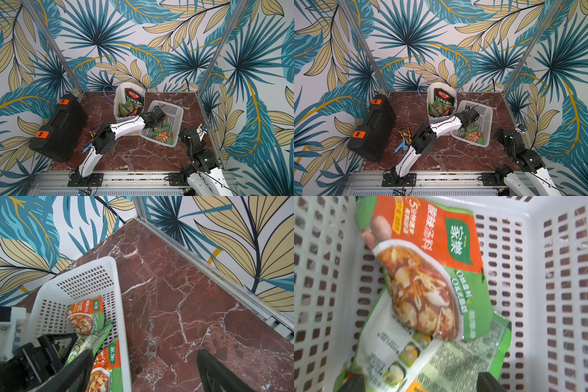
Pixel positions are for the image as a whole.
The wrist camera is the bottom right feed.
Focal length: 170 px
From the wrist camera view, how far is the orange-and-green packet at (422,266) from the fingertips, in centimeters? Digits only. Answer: 8.0
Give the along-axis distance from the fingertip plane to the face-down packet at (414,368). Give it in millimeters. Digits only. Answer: 34
